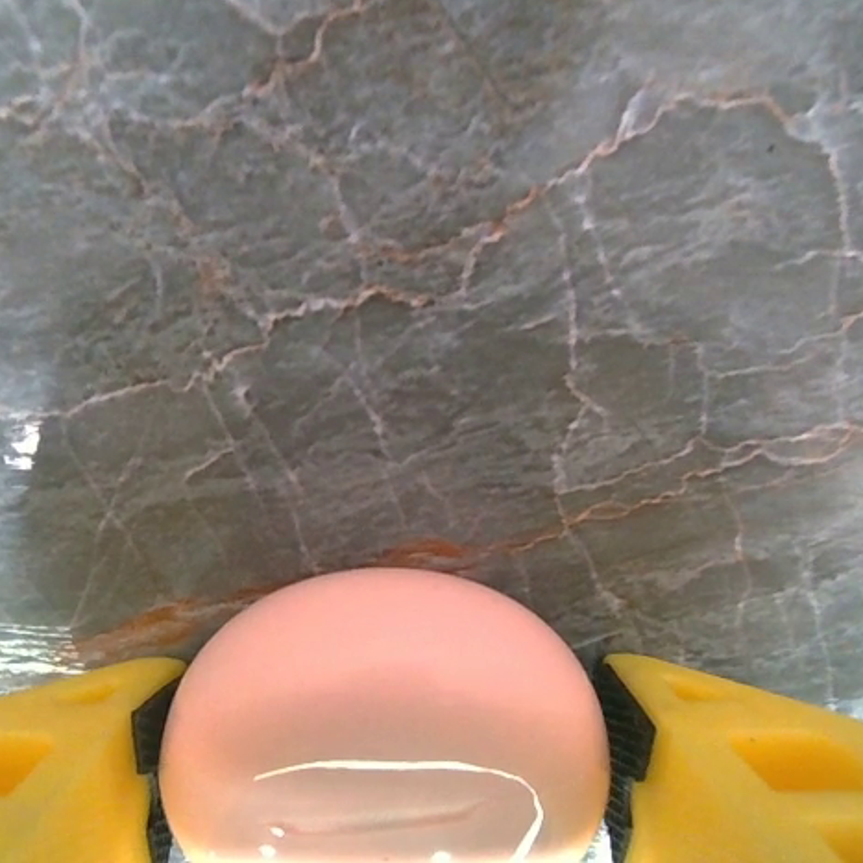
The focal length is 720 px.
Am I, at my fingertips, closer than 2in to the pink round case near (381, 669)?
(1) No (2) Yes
2
